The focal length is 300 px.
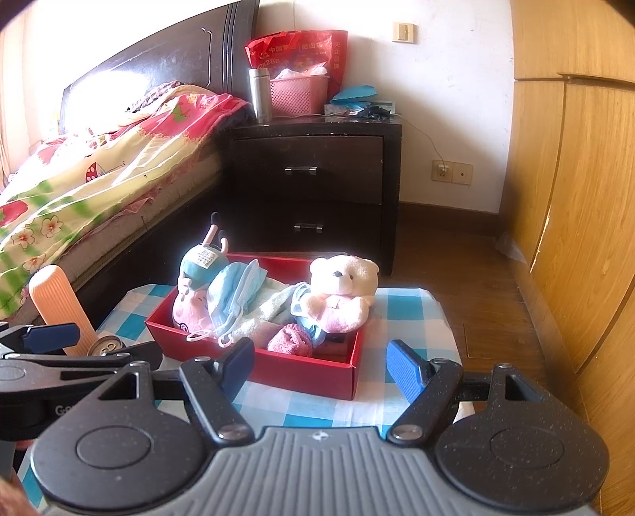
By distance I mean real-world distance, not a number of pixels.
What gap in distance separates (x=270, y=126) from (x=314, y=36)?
47.6 cm

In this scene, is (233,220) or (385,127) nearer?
(385,127)

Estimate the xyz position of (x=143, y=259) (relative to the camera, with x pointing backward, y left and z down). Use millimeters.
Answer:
(-602, 412, -38)

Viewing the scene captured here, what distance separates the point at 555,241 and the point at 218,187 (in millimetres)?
1004

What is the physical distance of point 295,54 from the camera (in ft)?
2.90

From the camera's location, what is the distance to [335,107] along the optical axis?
87.5 centimetres

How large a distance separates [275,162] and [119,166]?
0.47 metres

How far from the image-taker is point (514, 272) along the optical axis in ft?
2.94

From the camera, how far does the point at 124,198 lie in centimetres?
51.6

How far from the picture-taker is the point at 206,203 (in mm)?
830

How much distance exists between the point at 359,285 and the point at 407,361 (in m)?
0.24

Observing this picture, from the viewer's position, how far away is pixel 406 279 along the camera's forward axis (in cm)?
94.3

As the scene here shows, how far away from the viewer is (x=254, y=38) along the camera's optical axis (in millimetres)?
832

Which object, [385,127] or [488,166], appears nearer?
[385,127]

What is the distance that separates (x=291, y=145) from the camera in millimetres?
774

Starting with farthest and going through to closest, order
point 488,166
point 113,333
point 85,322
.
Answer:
point 488,166 → point 113,333 → point 85,322

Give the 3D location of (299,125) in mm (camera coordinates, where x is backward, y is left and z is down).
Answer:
(-744, 56, -417)

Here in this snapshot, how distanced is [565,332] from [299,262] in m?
0.63

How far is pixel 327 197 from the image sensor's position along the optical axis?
839 millimetres

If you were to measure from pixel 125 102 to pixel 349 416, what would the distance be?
1605mm

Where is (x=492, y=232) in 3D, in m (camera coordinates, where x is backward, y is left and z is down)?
(-1.131, -0.754, -0.192)

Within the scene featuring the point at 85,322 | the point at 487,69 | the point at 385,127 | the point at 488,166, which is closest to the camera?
the point at 85,322

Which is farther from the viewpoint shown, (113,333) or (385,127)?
(385,127)
